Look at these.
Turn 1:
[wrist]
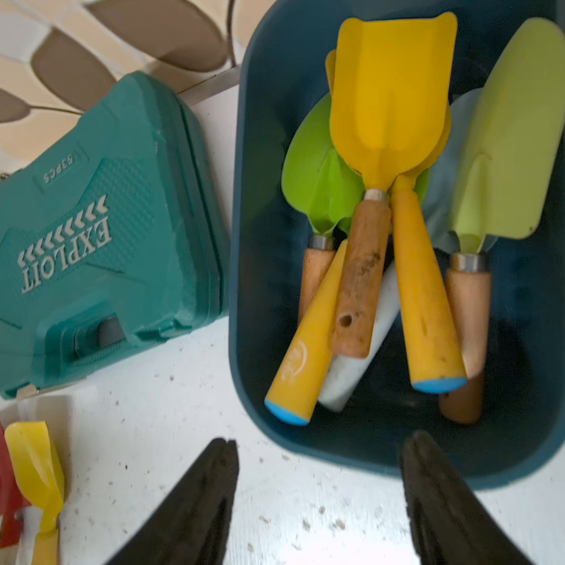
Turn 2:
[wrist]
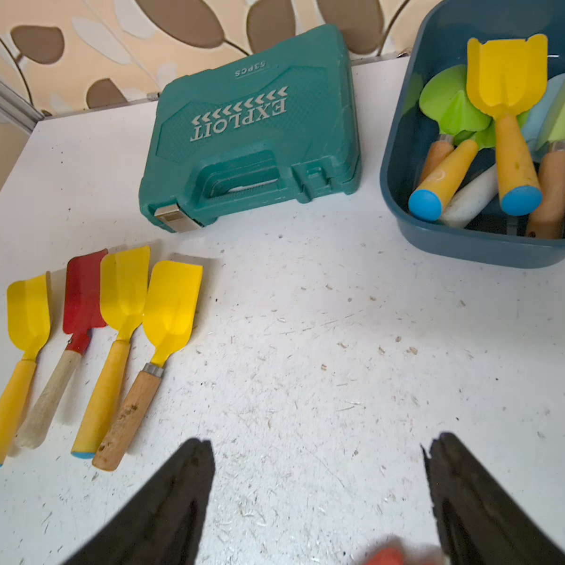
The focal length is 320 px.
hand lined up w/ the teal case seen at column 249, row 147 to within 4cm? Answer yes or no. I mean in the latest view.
No
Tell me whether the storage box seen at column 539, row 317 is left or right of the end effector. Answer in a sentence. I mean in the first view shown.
I'd say right.
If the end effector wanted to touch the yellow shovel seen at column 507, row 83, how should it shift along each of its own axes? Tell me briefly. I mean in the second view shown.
17cm right, 11cm up and 27cm forward in the hand's frame.
